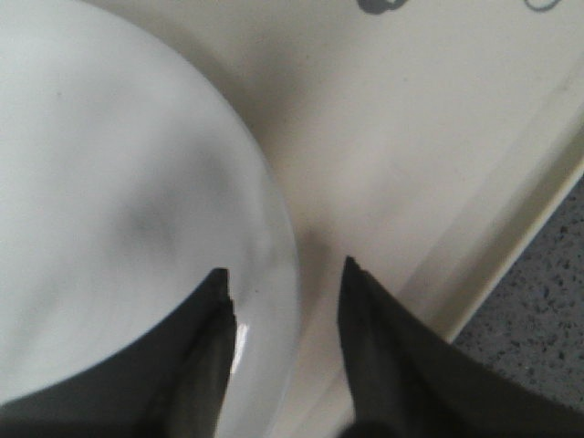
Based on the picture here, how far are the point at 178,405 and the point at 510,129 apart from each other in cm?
13.4

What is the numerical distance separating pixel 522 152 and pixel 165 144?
118mm

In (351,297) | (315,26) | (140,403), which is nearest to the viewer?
(140,403)

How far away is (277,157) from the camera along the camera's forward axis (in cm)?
15.0

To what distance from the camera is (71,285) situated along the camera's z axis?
0.493ft

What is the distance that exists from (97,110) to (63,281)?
0.058 m

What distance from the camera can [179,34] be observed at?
0.147m

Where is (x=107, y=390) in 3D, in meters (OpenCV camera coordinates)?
(-0.027, 0.028, 0.065)

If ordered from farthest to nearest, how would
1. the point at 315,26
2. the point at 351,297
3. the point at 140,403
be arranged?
the point at 315,26 > the point at 351,297 > the point at 140,403

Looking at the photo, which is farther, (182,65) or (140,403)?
(182,65)

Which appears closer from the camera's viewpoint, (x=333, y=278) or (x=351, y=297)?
(x=351, y=297)

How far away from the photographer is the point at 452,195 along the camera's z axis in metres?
0.152

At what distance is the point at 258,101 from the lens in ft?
0.486

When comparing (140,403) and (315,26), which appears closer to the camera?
(140,403)

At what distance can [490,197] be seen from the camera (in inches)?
5.97

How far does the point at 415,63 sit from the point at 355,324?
0.088 metres

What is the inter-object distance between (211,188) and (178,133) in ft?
0.067

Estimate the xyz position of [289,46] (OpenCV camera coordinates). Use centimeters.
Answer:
(-0.1, -5.0, 14.7)

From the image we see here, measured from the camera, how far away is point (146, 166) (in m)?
0.146

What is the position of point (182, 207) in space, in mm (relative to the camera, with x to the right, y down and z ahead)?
(-36, 3, 147)

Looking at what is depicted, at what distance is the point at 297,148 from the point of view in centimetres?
15.0

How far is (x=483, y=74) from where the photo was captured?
150 mm

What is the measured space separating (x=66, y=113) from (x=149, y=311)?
0.230 ft
